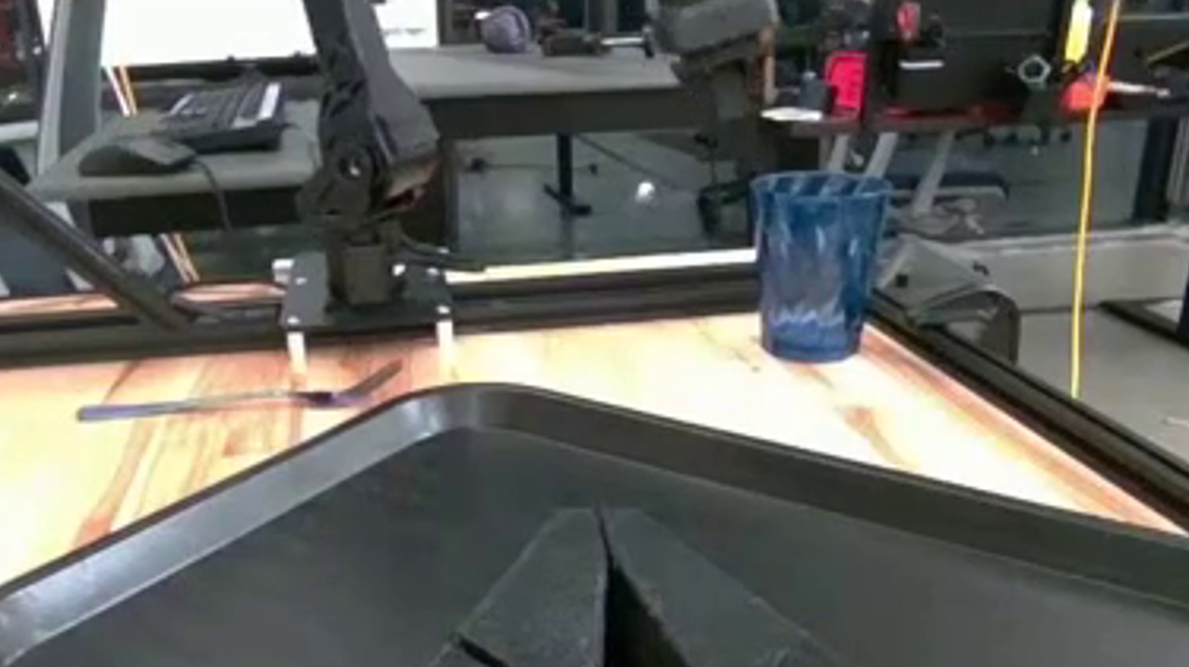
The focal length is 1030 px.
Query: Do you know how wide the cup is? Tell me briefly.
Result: It's about 0.073 m across.
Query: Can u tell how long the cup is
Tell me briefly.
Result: close to 0.125 m
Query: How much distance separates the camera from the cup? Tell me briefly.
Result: Its depth is about 0.645 m.
